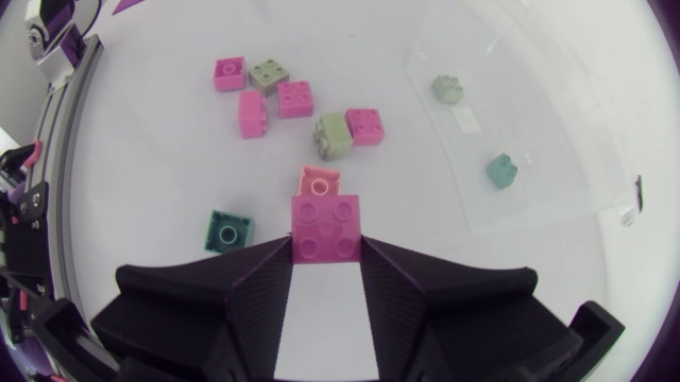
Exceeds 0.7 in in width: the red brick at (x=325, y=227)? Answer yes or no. Yes
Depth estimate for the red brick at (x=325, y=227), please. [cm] About 9.9 cm
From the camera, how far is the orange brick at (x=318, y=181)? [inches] About 7.4 in
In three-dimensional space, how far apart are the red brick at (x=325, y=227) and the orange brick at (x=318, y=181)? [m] About 0.092 m
